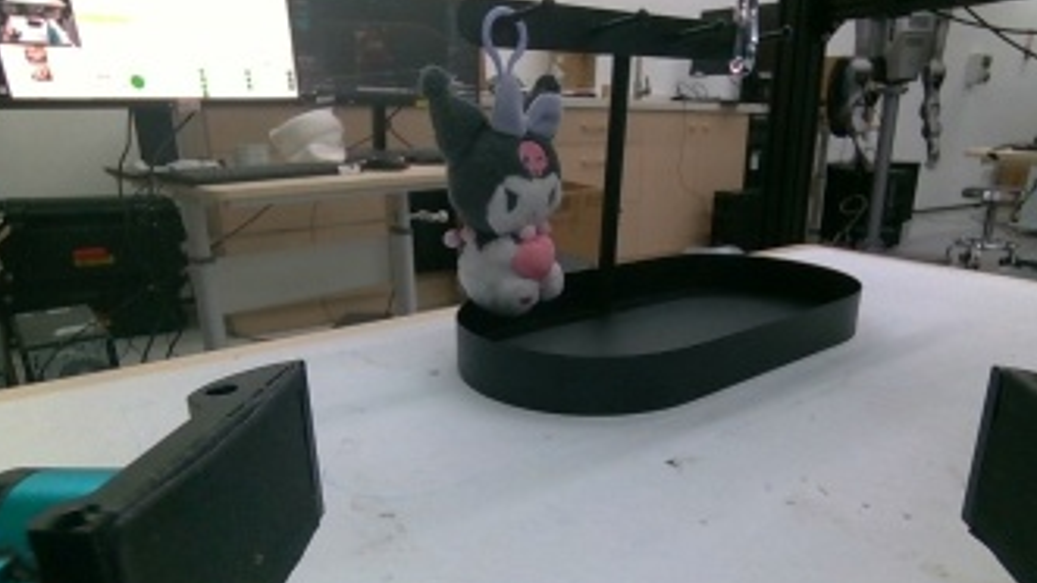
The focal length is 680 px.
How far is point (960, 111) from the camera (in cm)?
445.2
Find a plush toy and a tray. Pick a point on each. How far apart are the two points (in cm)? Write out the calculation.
Plush toy: at (496, 148), depth ~ 35.5 cm
Tray: at (662, 330), depth ~ 45.5 cm
Offset across the image ~ 13.5 cm
Depth offset = 45.5 - 35.5 = 10.0 cm
Straight-line distance = sqrt(offset across the image**2 + depth offset**2) = sqrt(13.5**2 + 10.0**2) = 16.8 cm
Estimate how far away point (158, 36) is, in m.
1.429
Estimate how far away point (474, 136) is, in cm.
35.7
